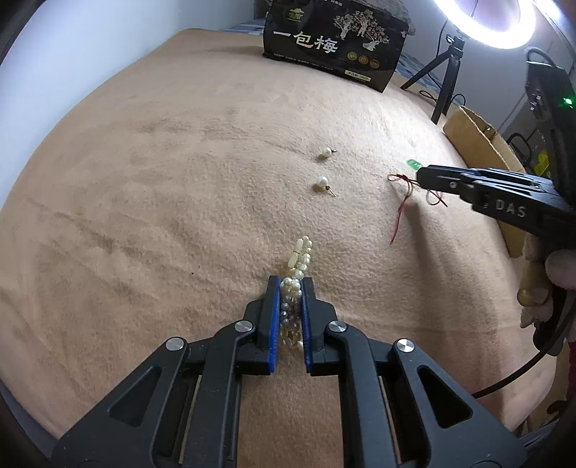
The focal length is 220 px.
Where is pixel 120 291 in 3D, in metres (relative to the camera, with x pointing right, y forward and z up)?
(-0.103, 0.104, -0.039)

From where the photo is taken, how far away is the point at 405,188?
7.40 inches

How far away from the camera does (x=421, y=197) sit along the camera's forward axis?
18.7cm

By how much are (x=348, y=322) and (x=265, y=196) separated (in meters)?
0.10

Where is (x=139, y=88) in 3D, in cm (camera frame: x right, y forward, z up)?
(-20.5, 20.7, 19.1)

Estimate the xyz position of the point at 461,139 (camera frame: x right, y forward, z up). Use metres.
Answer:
(0.280, 0.258, 0.143)

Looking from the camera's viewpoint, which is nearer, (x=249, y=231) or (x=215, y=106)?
(x=249, y=231)

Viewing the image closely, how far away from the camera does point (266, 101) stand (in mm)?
220

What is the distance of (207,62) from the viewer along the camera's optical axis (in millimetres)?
267

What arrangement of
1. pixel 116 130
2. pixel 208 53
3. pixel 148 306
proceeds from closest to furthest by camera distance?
1. pixel 148 306
2. pixel 116 130
3. pixel 208 53

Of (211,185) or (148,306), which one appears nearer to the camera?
(148,306)

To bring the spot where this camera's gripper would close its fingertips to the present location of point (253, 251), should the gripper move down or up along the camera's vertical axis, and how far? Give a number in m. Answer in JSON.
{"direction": "up", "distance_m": 0.020}

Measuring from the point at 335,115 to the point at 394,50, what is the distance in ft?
0.70

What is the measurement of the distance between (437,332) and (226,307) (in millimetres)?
150

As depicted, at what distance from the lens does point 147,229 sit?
0.13 m

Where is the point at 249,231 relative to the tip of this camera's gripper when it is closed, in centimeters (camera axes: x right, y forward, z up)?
(-2.5, 0.9, 3.2)

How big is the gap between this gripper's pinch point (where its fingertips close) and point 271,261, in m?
0.02

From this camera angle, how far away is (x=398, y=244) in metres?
0.15

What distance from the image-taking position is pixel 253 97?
0.22m

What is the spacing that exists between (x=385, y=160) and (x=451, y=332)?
6.79 inches

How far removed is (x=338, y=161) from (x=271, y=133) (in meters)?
0.07

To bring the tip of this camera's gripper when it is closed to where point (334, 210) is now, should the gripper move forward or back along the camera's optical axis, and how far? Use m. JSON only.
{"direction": "forward", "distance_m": 0.029}

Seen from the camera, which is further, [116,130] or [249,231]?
[116,130]

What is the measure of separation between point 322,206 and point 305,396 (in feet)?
0.41

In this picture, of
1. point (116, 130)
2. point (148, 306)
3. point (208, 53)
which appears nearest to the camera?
point (148, 306)

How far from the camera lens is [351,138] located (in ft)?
0.69

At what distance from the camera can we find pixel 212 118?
190mm
